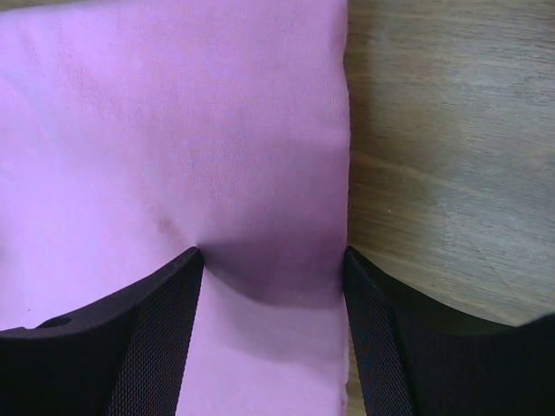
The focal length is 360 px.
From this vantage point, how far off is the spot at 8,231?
approx. 19.0 cm
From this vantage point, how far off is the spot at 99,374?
approx. 6.7 cm
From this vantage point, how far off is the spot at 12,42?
approx. 14.1 cm
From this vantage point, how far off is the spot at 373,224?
approx. 15.4 cm
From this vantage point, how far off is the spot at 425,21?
approx. 11.9 cm
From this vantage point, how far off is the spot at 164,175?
approx. 14.2 cm
